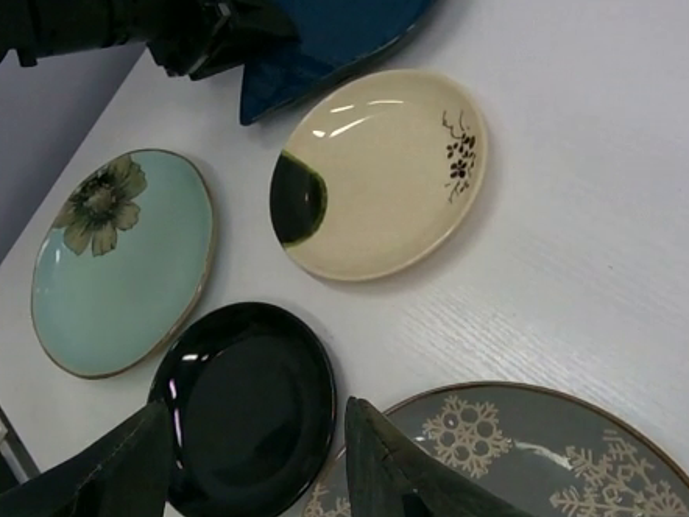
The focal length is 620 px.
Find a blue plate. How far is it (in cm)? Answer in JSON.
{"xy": [349, 7], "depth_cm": 45.1}
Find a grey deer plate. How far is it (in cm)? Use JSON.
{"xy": [541, 447], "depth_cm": 30.6}
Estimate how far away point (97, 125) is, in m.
0.60
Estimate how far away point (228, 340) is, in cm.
43.0
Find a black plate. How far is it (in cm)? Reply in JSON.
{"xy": [247, 380], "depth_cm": 41.5}
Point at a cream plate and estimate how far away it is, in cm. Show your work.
Position in the image: (378, 175)
Opposite edges: (294, 259), (462, 91)
Size in pixels = √((462 - 294)² + (259 - 91)²) = 238 px
Physical size ≈ 15.0 cm
Depth = focal length · physical size / size in pixels = 620 · 15.0 / 238 = 39.1 cm
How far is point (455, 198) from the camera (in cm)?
37.3
